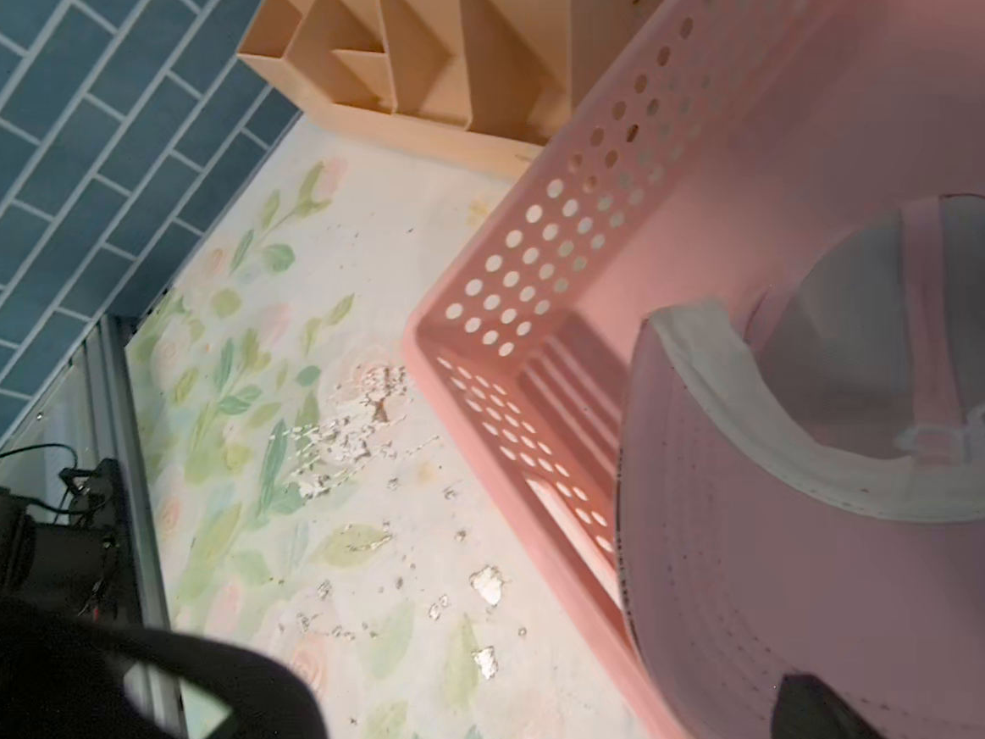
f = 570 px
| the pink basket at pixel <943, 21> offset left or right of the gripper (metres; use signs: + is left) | -0.199 |
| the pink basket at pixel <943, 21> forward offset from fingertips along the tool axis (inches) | 9.9 |
